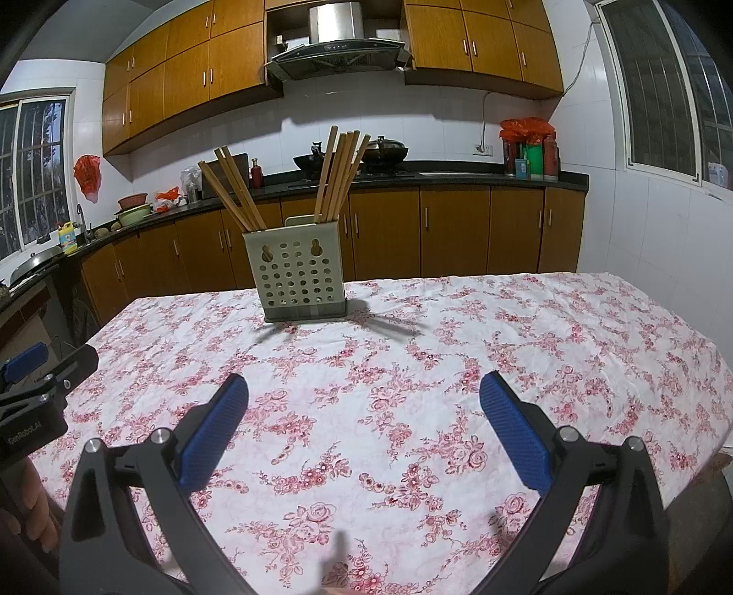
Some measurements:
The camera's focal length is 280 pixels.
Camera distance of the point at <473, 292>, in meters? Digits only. 0.475
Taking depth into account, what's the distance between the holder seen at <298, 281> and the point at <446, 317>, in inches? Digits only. 8.8
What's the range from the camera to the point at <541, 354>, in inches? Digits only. 11.8
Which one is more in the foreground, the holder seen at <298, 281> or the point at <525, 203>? holder seen at <298, 281>
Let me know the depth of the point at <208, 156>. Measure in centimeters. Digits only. 181.8
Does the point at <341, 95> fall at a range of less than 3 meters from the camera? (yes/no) Yes.
